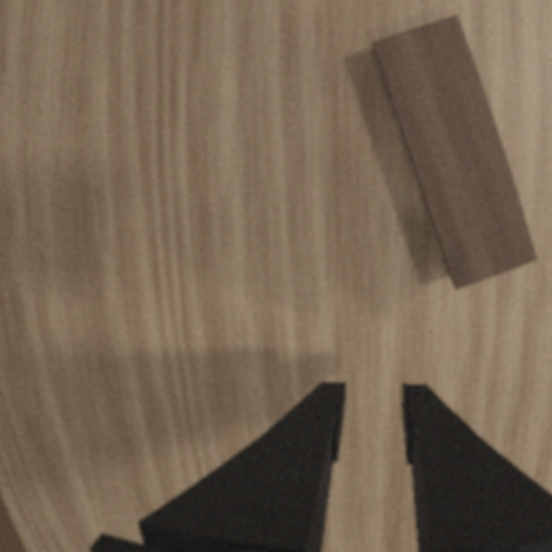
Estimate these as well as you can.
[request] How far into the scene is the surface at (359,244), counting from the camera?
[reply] roughly 19.1 centimetres
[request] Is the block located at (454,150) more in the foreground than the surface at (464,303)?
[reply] yes
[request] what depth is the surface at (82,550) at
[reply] roughly 28.5 centimetres
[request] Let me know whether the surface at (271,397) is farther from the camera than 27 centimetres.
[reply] no
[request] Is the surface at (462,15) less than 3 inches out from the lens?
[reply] no
